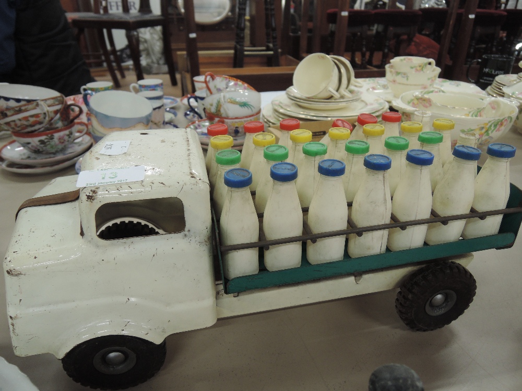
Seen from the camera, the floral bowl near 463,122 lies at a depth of seventy centimetres.
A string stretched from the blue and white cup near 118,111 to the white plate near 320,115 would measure thirty-three centimetres.
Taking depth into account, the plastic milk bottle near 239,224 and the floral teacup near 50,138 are forty-six centimetres apart.
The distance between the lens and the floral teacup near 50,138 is seventy-nine centimetres.
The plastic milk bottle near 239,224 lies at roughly forty-eight centimetres from the camera.
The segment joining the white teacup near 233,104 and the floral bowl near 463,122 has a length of thirty-five centimetres.
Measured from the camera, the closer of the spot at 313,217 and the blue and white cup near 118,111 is the spot at 313,217.
